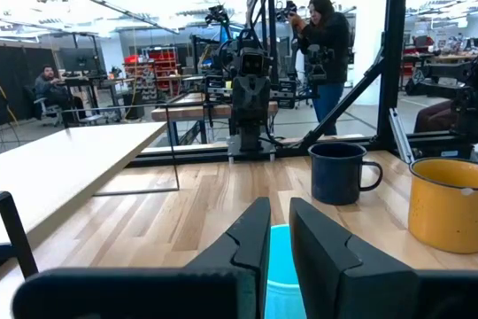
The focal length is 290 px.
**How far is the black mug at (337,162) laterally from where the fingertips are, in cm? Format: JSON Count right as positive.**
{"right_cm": 12.2}

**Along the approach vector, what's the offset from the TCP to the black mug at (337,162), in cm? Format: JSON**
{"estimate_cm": 35.5}

